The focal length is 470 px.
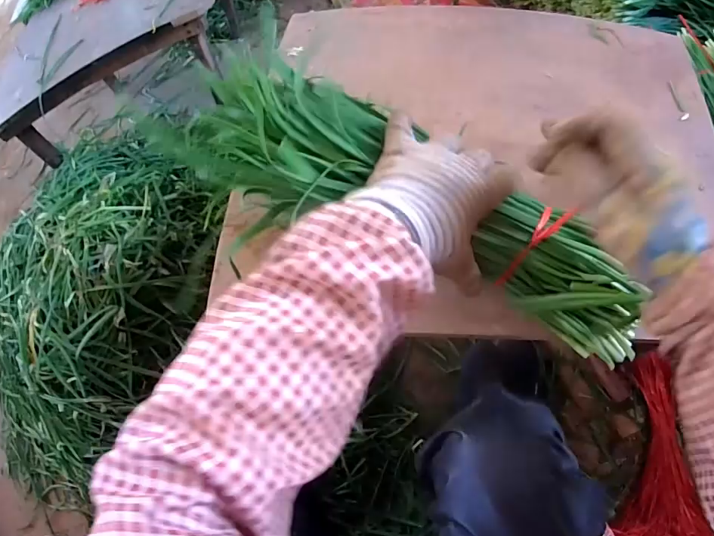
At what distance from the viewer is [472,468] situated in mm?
344

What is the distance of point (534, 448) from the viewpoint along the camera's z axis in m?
0.340

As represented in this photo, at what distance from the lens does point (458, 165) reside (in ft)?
1.050

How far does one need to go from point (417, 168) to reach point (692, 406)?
23.8 centimetres

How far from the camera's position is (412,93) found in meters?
0.534

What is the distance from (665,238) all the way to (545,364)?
23.87 inches

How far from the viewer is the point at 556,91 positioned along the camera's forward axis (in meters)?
0.503

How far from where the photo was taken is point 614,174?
0.225 meters

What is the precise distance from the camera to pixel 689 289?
0.674ft

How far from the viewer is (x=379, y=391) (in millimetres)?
802

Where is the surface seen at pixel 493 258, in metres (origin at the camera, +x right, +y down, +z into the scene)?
(0.108, -0.008, 0.359)

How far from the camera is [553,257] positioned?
32.7 centimetres

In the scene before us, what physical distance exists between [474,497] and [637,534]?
0.493 m

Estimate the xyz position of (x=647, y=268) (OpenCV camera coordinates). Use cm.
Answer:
(15.5, -0.3, 21.6)

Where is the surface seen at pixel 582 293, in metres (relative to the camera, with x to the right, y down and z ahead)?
(0.168, 0.016, 0.320)

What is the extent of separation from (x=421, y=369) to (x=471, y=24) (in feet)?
1.933
